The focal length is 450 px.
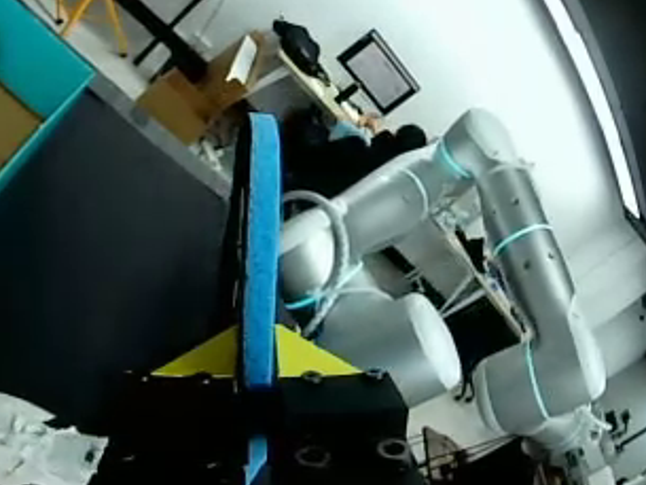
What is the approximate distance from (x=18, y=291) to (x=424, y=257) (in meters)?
4.205

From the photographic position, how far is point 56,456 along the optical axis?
37.0 centimetres

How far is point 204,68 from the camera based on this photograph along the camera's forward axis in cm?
294.8

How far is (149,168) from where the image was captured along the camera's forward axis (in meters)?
0.883

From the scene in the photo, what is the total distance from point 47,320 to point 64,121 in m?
0.407

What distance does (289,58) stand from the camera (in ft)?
8.339

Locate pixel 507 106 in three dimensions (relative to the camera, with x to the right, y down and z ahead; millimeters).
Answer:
(1558, -1048, 3378)

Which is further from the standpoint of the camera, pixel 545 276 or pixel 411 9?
pixel 411 9

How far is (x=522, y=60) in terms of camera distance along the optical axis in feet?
10.207

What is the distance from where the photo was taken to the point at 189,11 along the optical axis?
105.89 inches

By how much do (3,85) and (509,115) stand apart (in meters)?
3.628

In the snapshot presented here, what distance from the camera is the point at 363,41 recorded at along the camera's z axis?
290.1cm

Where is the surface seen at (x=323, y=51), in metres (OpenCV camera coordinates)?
(0.021, -1.377, 3.054)

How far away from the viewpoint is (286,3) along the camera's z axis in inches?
109.81

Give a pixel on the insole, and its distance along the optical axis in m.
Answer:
[11,443], 0.343 m

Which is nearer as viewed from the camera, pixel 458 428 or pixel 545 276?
pixel 545 276

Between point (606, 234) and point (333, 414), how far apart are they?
5.303 metres

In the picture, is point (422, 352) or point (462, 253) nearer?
point (422, 352)
